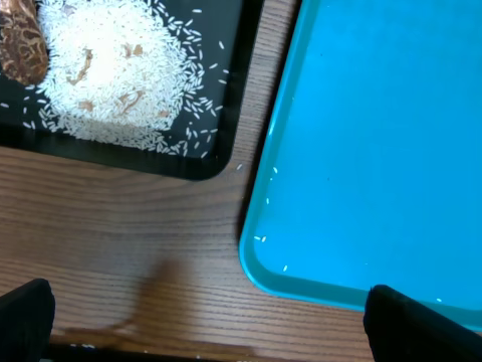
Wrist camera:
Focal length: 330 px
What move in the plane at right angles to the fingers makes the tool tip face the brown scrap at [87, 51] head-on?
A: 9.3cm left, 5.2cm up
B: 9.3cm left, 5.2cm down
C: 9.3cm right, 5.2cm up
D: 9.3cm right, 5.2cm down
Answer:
A
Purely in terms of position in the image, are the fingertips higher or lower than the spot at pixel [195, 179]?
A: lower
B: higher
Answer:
A
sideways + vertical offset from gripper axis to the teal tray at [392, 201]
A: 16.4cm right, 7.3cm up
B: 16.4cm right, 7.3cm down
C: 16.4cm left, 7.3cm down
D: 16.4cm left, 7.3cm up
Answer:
B
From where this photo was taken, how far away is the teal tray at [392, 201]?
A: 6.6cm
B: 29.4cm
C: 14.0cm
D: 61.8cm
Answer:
B
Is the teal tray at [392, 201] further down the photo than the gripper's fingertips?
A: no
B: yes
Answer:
A
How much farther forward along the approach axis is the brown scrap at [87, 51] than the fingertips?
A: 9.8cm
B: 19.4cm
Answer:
B
